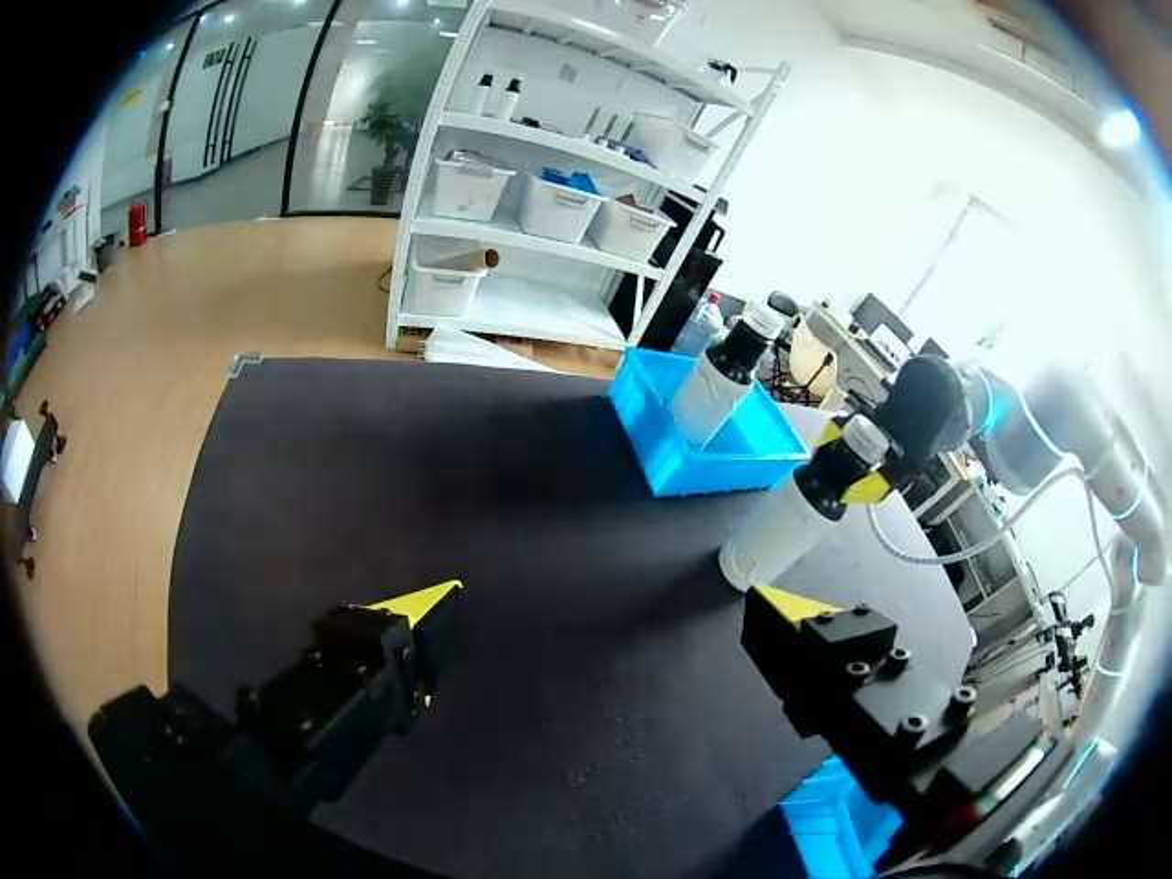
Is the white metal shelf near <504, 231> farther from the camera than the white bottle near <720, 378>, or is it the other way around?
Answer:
It's the white metal shelf.
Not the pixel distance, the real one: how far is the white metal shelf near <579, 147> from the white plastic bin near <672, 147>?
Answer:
It's about 358 mm.
